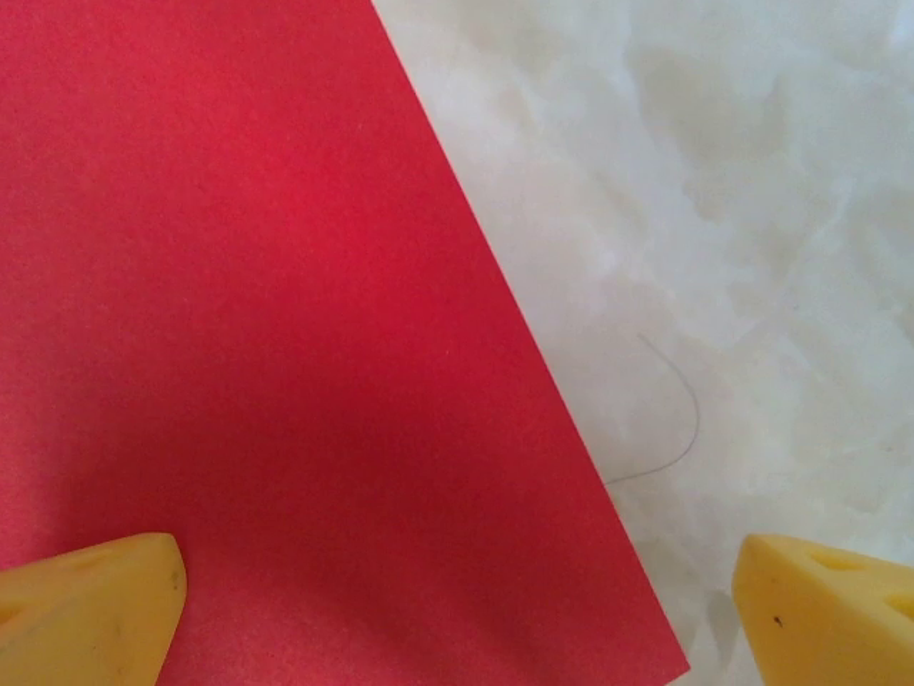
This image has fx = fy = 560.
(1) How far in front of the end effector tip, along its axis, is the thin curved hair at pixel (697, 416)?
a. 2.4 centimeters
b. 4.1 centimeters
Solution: a.
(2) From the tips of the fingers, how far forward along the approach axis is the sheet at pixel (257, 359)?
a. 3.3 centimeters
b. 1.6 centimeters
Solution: b.
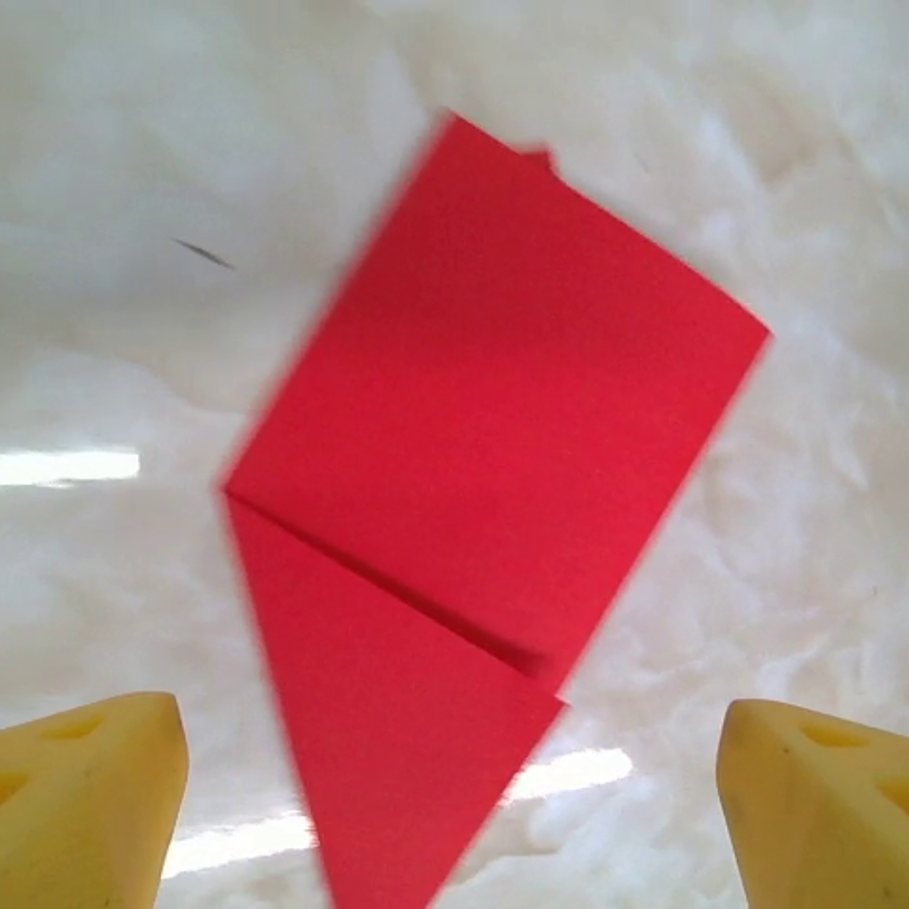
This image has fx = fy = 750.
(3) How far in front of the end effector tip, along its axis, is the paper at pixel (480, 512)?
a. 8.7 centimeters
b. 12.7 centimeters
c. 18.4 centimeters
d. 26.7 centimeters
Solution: a.
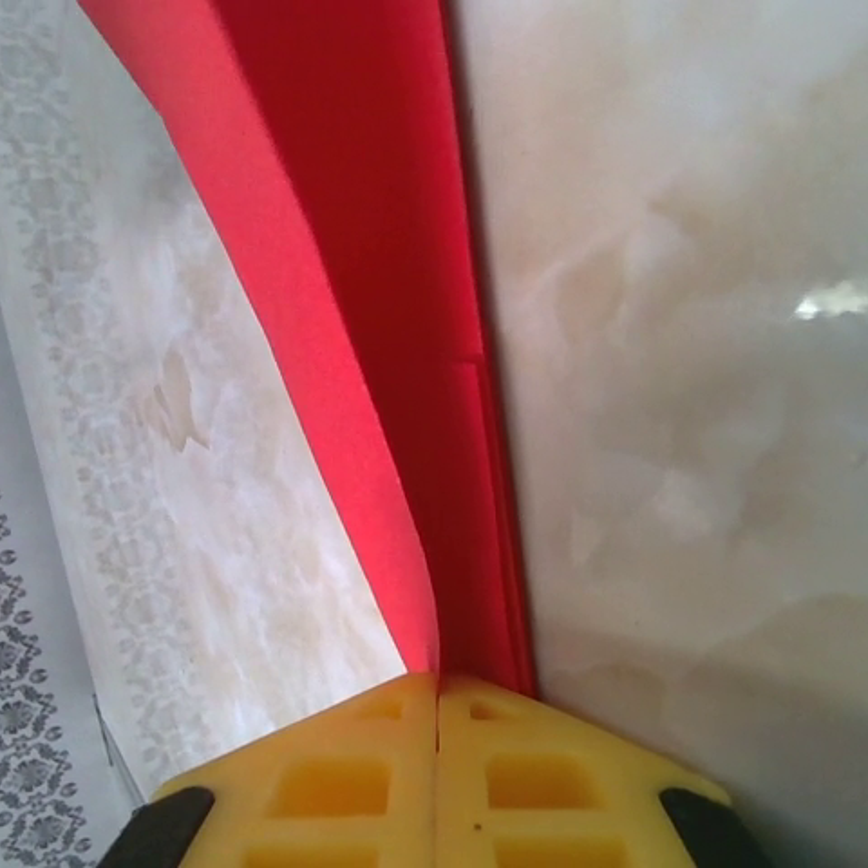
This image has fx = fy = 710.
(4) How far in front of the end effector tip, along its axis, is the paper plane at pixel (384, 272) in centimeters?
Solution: 0.8 centimeters
